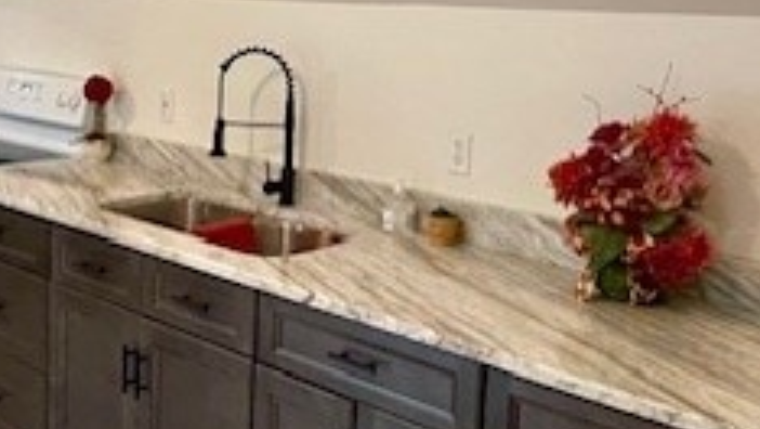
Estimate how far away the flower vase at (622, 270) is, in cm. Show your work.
Endpoints: (571, 241), (663, 241)
Real span ≈ 19.2 cm
Apparent span = 663 − 571 = 92 px
Focal length ≈ 950 px
Distance = focal length × real span ÷ apparent span = 950 × 19.2 ÷ 92 = 198.3 cm
